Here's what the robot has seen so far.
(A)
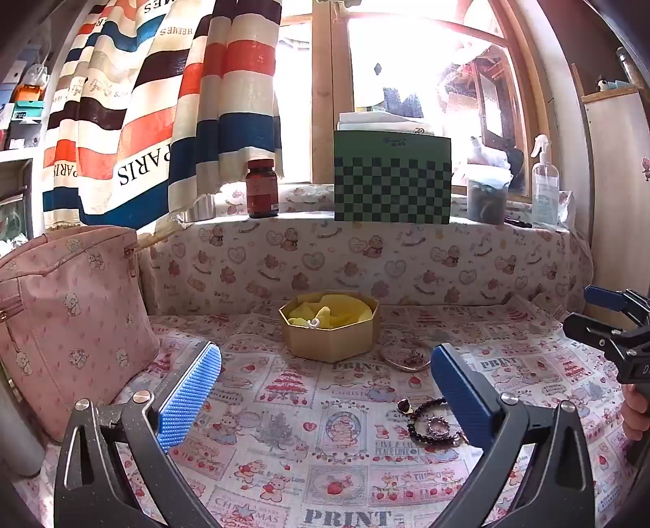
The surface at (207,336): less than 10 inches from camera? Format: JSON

{"answer": false}

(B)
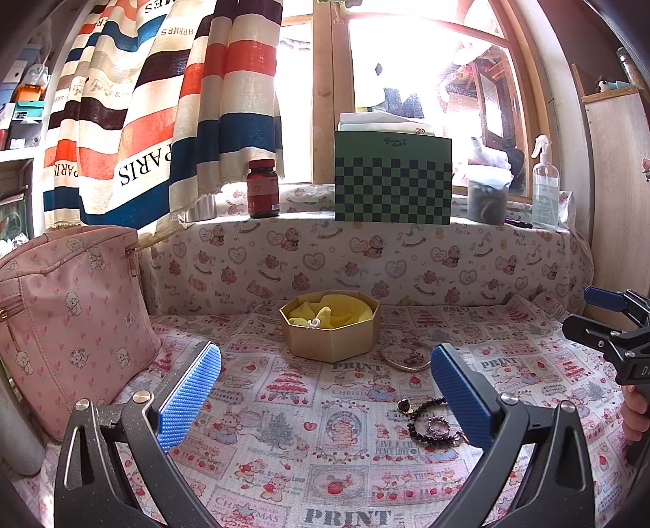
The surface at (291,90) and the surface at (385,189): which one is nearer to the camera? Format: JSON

{"answer": "surface at (385,189)"}

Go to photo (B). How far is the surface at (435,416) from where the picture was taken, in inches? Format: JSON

{"answer_in": 7.0}

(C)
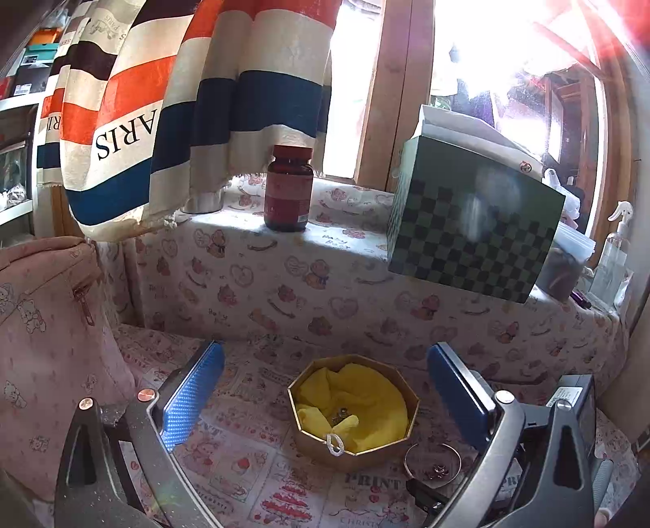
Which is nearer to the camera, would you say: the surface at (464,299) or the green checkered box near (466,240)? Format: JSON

{"answer": "green checkered box near (466,240)"}

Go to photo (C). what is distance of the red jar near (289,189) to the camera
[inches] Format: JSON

{"answer_in": 10.7}

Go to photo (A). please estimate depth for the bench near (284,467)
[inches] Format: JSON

{"answer_in": 5.5}

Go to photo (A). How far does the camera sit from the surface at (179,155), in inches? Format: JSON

{"answer_in": 11.9}

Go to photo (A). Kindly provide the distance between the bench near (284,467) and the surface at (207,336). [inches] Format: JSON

{"answer_in": 9.9}

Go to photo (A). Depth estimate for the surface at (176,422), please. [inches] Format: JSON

{"answer_in": 2.5}

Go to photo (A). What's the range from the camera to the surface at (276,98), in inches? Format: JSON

{"answer_in": 14.6}

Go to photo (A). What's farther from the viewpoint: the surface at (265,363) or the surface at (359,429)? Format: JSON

{"answer": "surface at (265,363)"}

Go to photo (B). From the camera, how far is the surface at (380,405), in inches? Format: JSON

{"answer_in": 7.7}

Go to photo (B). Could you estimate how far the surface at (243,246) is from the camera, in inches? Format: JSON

{"answer_in": 16.0}

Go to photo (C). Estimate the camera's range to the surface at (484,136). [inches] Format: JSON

{"answer_in": 7.6}

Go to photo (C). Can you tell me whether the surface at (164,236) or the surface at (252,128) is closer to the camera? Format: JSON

{"answer": "surface at (252,128)"}

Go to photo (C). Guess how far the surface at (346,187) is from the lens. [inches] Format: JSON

{"answer_in": 14.3}

